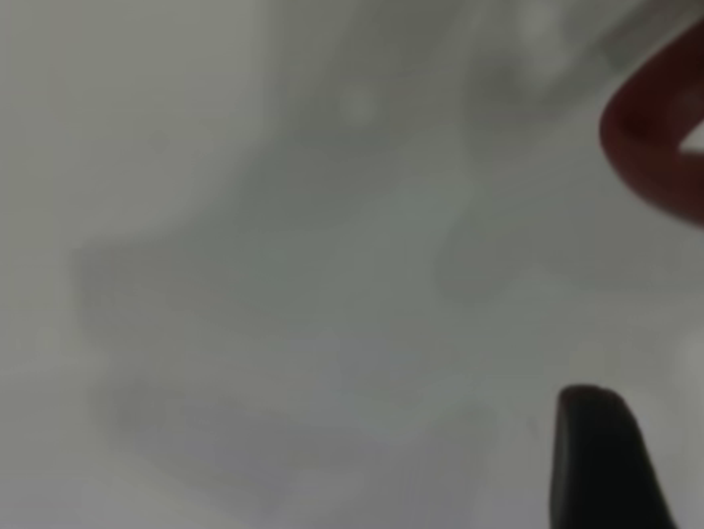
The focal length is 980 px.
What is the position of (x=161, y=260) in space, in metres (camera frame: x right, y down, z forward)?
(-0.042, -0.001, 0.222)

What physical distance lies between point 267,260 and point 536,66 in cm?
7.3

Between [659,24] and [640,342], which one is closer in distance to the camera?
[659,24]

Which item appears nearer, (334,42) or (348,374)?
(334,42)

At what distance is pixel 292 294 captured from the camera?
225mm

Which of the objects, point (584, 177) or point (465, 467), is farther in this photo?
point (465, 467)

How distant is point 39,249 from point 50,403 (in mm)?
38

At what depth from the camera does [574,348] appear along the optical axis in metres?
0.23

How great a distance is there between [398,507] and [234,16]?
12.4 cm

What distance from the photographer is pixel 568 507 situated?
9.5cm

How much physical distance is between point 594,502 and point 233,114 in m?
0.14

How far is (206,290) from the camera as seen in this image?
22.5 cm

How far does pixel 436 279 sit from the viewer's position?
0.23 meters

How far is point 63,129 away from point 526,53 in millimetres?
100

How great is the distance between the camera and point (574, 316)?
229 mm

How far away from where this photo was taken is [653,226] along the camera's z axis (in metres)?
0.22

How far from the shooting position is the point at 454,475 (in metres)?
0.24

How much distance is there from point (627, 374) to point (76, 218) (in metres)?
0.13

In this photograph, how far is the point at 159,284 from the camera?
0.735 feet

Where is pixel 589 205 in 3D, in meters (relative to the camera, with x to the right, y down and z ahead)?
(0.054, -0.013, 0.220)

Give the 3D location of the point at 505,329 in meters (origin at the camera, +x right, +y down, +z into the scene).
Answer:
(0.036, 0.015, 0.229)
